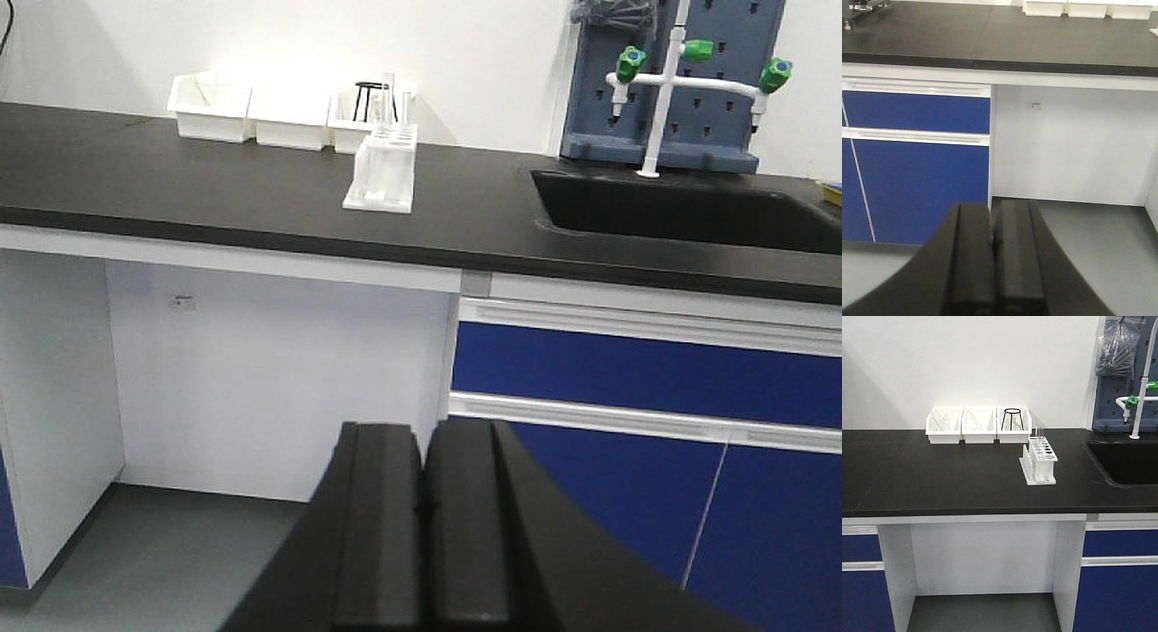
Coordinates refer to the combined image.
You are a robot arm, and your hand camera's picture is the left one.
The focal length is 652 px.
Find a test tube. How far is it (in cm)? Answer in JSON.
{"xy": [388, 99], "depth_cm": 136.8}
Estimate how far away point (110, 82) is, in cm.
151.6
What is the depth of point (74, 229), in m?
0.837
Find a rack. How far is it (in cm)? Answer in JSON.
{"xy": [383, 173], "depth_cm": 95.6}
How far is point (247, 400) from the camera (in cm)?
133.0
